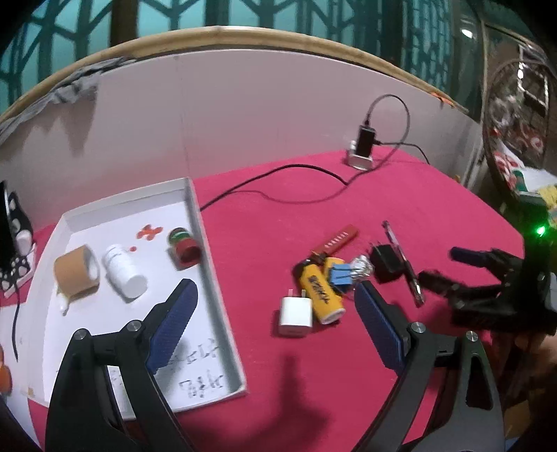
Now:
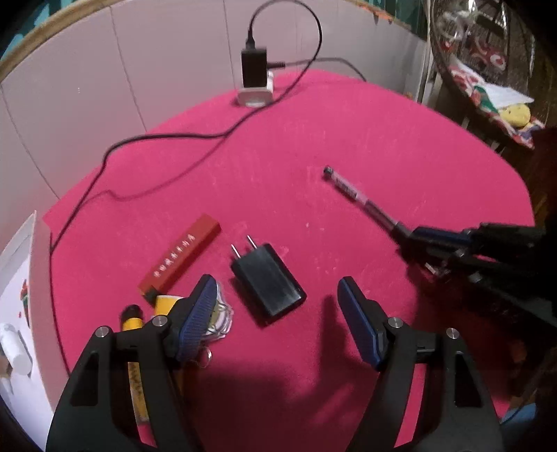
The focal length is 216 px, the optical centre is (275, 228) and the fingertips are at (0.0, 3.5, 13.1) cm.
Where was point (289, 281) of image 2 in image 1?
[400, 260]
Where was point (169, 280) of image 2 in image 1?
[335, 250]
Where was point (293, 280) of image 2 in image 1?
[401, 261]
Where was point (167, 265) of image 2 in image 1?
[333, 243]
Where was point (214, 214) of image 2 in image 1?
[356, 226]
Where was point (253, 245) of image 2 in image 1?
[381, 244]
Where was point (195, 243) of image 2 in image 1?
[348, 236]
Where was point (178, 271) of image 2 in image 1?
[338, 248]
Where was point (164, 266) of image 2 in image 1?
[331, 243]
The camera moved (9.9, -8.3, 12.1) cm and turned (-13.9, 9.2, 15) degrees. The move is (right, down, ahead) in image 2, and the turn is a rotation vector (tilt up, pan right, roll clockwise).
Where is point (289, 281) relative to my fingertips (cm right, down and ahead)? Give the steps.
In image 1: (400, 260)
Lens distortion: significant, but it mostly cancels in the depth
With the camera's turn undone = (400, 260) rotated by (13.9, -9.2, -15) degrees = (356, 180)
Disparity in y = 180 − 281 = -101 px
Pixels from centre = 180 − 228 = -48 px
Depth = (focal length × move down − pixels from centre × move ahead) ÷ disparity = (216 × (-8.3) − (-48) × 12.1) ÷ (-101) = (-1792.8 − (-580.8)) ÷ (-101) = -1212 ÷ (-101) = 12.0 cm
Right of the camera ≈ 0.7 cm
Down from the camera ≈ 3.1 cm
Offset = (right, down, depth) − fingertips = (0.7, 3.1, 12.0) − (0.0, 3.5, 13.1) = (0.7, -0.4, -1.1) cm
Between the fingers? yes
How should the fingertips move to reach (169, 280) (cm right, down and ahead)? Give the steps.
In image 1: (335, 250)
Lens distortion: too large to triangulate
Estimated depth ≈ 13.3 cm
Right of the camera ≈ -7.4 cm
Down from the camera ≈ 3.6 cm
Offset = (right, down, depth) − fingertips = (-7.4, 3.6, 13.3) − (0.0, 3.5, 13.1) = (-7.4, 0.1, 0.2) cm
Between the fingers? no
